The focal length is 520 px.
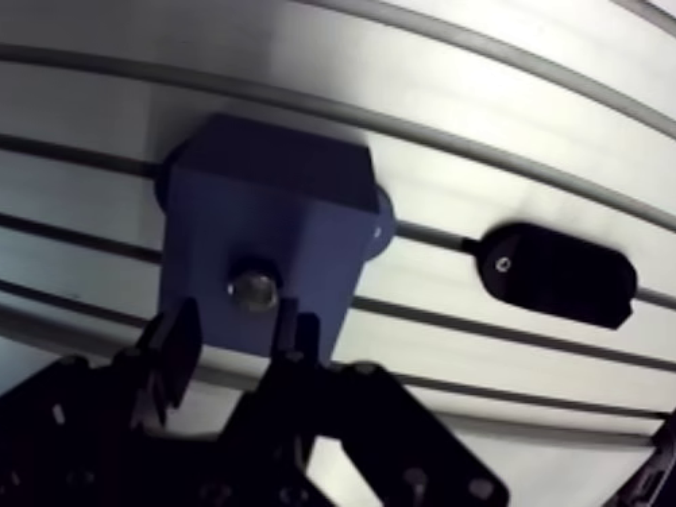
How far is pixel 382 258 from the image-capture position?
0.881ft

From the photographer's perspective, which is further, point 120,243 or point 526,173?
point 120,243

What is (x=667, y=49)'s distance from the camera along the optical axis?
0.205 m

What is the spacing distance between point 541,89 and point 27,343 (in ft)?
1.088

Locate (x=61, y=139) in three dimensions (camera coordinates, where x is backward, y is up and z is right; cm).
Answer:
(-23.1, 5.9, -14.0)

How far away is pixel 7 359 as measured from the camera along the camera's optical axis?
0.967 ft

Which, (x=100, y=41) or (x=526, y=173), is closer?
(x=100, y=41)

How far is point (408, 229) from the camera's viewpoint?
0.875 ft

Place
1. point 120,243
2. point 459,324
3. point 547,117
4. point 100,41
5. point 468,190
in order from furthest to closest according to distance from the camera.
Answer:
point 459,324, point 120,243, point 468,190, point 547,117, point 100,41

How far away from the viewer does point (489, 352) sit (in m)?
0.303

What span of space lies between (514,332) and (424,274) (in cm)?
7.7

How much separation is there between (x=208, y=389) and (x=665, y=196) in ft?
0.970

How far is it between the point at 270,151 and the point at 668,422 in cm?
39.2

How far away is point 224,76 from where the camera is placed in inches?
8.88

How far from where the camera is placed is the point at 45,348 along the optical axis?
0.289 meters

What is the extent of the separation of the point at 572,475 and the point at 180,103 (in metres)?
0.384

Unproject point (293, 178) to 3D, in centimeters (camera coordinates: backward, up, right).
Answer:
(-18.4, 2.7, -1.6)

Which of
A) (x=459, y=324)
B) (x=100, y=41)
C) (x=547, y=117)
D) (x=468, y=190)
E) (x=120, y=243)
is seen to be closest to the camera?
(x=100, y=41)

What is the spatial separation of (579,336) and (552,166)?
0.121 metres

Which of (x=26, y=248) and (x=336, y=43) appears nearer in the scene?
(x=336, y=43)

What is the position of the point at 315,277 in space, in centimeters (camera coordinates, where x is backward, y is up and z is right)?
(-19.1, -0.9, -0.8)

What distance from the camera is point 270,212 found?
0.177 m

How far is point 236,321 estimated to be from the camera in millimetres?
200
